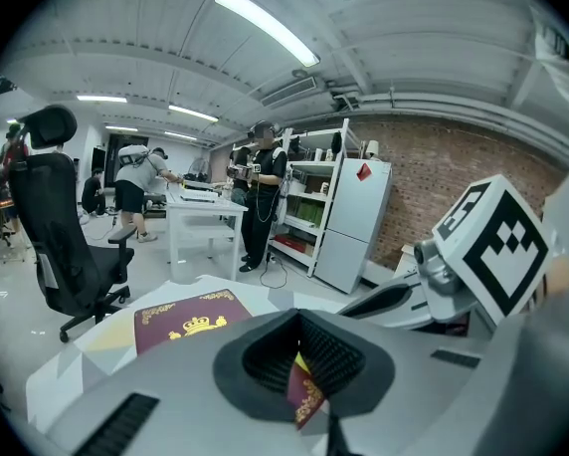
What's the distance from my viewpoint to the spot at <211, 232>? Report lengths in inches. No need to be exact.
approximately 44 in

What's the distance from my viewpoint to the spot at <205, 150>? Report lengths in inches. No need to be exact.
approximately 214 in

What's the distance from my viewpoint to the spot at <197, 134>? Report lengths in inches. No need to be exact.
approximately 183 in

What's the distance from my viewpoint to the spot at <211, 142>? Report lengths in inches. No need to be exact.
approximately 202 in

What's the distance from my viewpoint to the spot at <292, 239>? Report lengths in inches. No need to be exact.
approximately 95 in

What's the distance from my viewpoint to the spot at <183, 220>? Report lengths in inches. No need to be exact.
approximately 47 in

